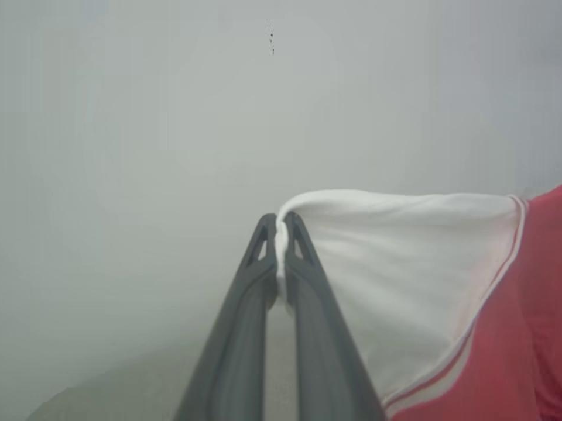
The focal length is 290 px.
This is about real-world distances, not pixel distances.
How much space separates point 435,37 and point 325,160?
1.099 feet

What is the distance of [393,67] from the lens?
0.56 m

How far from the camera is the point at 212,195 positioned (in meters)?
0.58

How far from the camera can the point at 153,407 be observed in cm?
40.4

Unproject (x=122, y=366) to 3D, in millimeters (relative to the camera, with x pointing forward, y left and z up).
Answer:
(498, 270, -266)

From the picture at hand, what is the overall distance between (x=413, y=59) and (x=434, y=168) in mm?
235

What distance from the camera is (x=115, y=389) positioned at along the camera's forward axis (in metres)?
0.45

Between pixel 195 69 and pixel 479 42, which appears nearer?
pixel 195 69

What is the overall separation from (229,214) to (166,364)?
0.28 meters

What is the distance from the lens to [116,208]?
564 mm

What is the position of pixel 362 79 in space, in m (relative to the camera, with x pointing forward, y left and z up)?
(0.556, -0.161, 0.261)

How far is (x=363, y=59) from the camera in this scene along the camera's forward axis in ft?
1.79

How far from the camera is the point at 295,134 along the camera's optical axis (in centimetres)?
56.8

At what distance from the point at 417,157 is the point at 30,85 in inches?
29.67

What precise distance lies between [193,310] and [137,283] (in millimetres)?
131

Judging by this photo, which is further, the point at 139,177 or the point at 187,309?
the point at 187,309

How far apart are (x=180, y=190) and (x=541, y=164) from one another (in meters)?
0.85

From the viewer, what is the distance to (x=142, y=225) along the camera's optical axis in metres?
0.58

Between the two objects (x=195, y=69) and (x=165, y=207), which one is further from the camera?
(x=165, y=207)

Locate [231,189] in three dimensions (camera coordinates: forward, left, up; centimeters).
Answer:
(58.1, 9.9, 4.2)

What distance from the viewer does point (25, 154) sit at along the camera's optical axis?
51.7 cm
